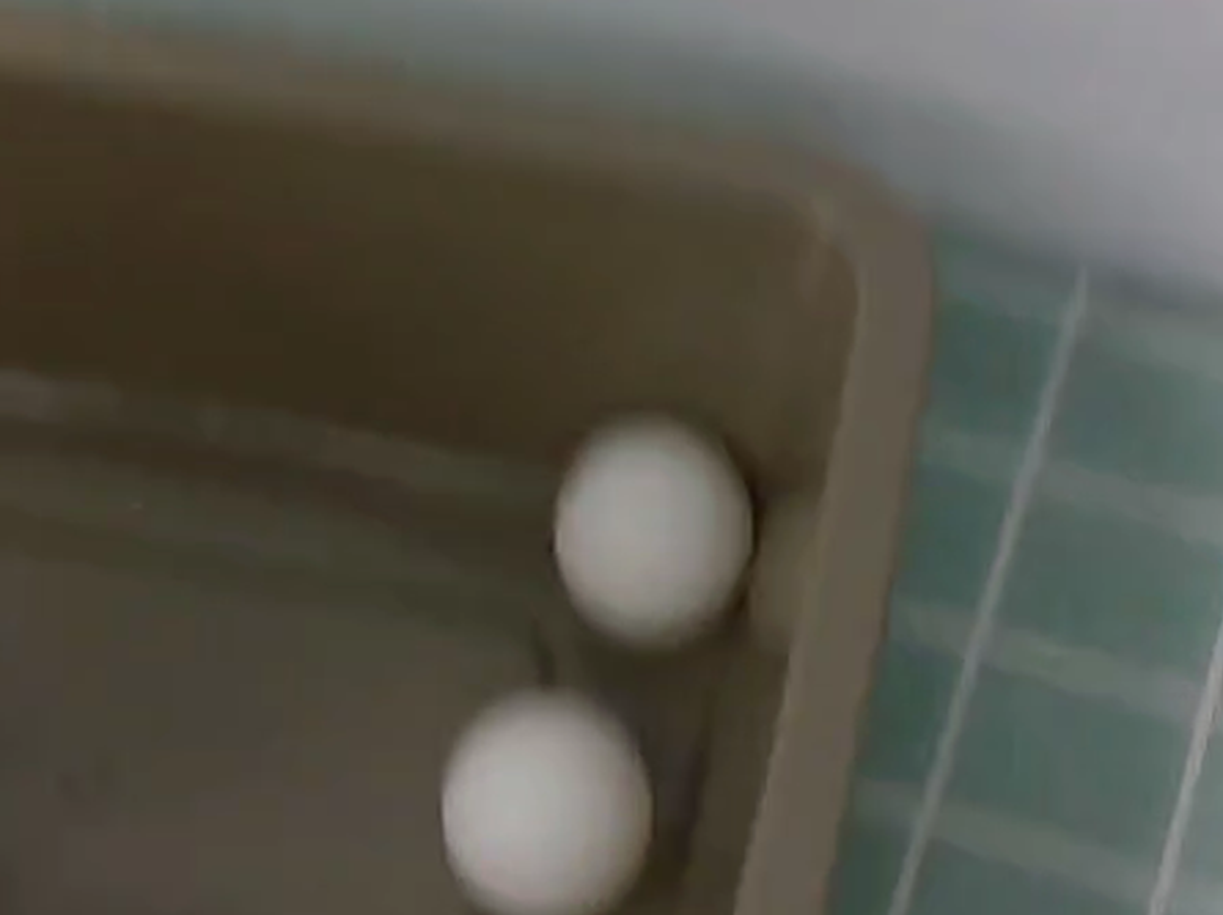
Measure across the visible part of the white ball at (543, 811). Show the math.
Physical size ≈ 4.0 cm
Endpoints: (443, 811), (652, 811)
Size in pixels = 652 - 443 = 209 px
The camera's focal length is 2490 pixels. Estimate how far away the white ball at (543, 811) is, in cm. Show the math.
Depth = focal length · physical size / size in pixels = 2490 · 4.0 / 209 = 47.7 cm
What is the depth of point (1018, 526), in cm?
53.2
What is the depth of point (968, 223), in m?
0.565
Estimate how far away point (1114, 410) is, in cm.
54.3
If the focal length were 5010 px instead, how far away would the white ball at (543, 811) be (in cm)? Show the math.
Depth = focal length · physical size / size in pixels = 5010 · 4.0 / 209 = 95.9 cm
